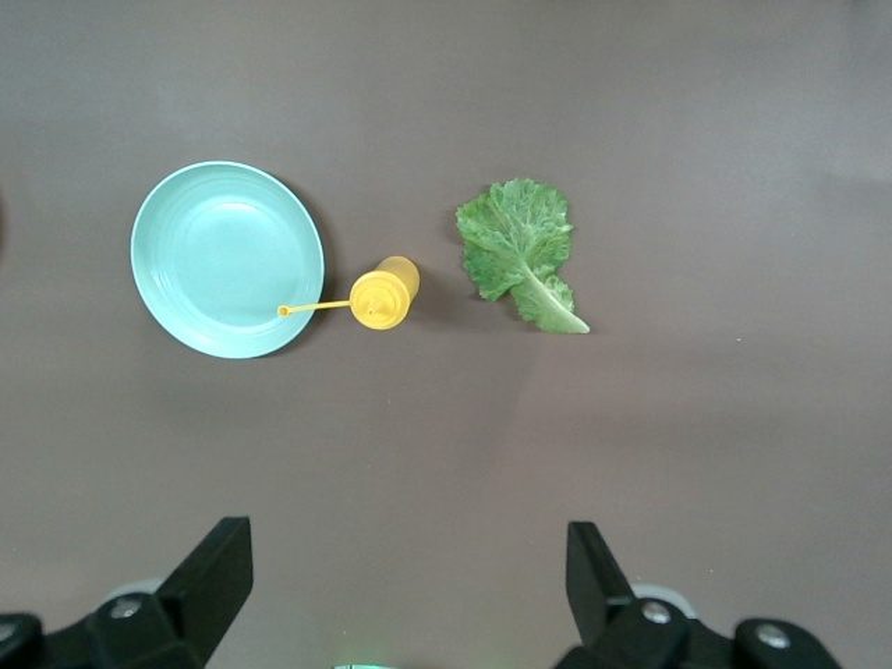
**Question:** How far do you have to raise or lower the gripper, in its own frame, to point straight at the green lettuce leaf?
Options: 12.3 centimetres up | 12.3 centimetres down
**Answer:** 12.3 centimetres up

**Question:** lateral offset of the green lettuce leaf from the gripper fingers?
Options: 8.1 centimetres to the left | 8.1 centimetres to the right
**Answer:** 8.1 centimetres to the right

